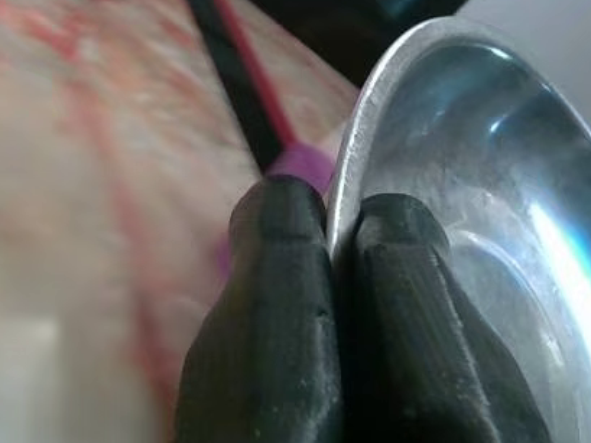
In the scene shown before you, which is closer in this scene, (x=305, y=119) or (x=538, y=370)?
(x=538, y=370)

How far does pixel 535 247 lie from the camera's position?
0.672ft

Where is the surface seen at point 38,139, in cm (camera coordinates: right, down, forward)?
(-12.8, -4.1, 28.7)

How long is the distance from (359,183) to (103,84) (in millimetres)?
323

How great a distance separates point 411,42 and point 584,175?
0.380 ft

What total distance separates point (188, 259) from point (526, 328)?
0.18 meters

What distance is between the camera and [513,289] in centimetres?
19.1

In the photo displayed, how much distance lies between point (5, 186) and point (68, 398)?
0.330ft

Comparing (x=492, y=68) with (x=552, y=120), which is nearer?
(x=492, y=68)

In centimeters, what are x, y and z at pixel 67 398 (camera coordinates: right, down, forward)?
(-7.6, 5.9, 19.7)

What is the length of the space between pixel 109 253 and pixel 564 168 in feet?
0.62

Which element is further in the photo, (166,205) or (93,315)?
(166,205)

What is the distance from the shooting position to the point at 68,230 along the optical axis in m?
0.26

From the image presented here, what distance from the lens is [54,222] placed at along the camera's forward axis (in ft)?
0.82

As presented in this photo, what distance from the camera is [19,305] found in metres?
0.21

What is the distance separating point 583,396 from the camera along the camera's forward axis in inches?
8.01

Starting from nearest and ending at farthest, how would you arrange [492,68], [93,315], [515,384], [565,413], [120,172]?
[515,384]
[492,68]
[565,413]
[93,315]
[120,172]

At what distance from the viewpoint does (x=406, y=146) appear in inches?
6.17

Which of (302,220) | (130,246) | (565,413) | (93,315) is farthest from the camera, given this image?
(130,246)

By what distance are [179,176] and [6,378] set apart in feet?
0.64

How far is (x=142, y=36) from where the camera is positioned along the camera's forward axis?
482 mm

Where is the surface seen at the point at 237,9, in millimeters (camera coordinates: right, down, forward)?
(-78, -287, 773)

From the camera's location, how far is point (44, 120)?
0.987 feet
